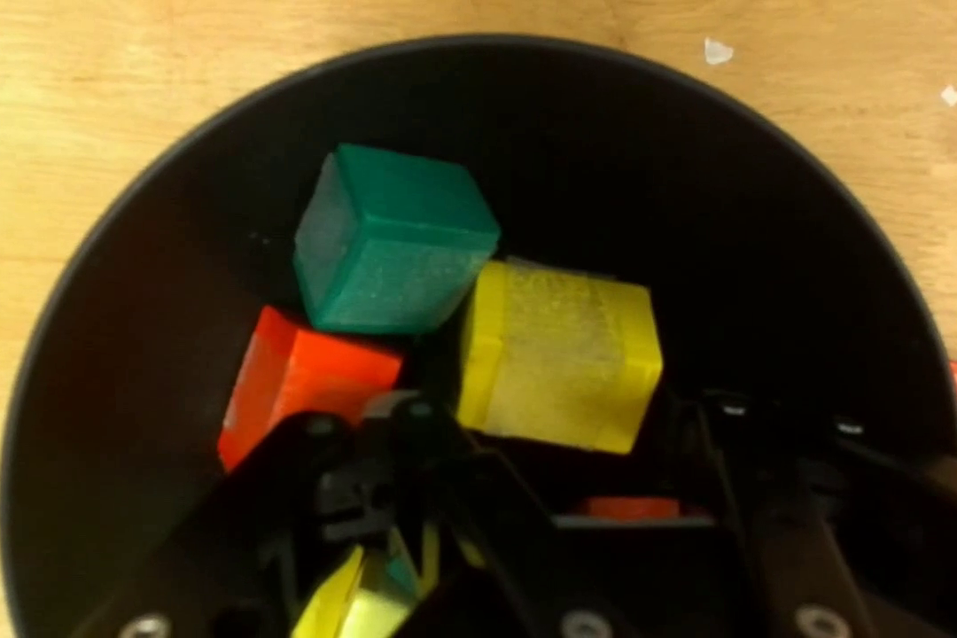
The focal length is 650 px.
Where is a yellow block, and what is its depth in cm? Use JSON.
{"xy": [564, 354], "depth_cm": 13.6}
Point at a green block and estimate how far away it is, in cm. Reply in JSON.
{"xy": [400, 244], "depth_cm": 12.5}
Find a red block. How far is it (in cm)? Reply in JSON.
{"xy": [302, 382], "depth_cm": 13.6}
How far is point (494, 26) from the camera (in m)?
0.168
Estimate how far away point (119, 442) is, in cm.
14.1
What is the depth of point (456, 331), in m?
0.147
